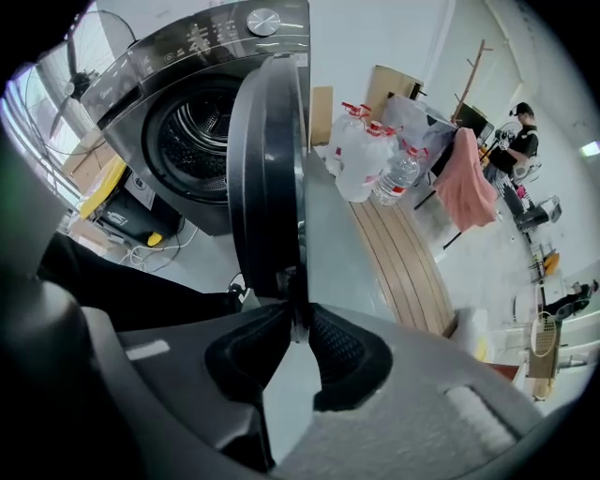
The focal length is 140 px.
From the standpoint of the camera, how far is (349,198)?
94.7 centimetres

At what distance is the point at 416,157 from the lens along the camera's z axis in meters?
0.706

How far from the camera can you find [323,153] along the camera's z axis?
1067 mm

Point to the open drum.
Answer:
(202, 141)

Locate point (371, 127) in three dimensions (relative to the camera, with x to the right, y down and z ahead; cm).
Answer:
(36.8, -56.0, 58.1)

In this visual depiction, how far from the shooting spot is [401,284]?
0.749m

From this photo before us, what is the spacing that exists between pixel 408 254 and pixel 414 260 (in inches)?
2.66

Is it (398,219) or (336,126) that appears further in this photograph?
(398,219)

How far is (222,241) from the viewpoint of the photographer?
75.8 cm

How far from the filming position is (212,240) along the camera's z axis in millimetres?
755

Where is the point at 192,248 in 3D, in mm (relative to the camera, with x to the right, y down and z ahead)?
(-638, 73, 725)

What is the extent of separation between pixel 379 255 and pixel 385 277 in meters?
0.144

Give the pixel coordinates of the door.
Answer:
(268, 178)

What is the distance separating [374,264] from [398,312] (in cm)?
32.5

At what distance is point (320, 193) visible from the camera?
2.891ft

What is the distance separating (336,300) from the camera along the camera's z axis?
0.623 m

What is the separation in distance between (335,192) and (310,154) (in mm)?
435

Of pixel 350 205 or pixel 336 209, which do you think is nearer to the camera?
pixel 336 209

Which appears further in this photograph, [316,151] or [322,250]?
[316,151]
